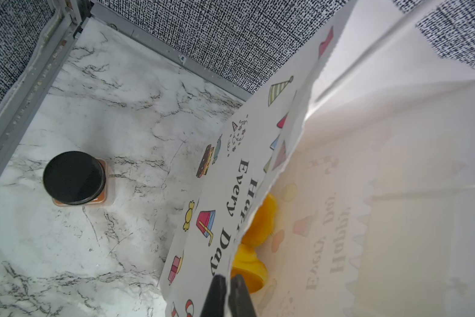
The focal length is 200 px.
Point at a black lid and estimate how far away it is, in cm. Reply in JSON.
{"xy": [74, 175], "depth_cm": 17.1}
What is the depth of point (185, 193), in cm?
30.9
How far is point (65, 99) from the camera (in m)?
0.270
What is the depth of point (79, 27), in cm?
30.8
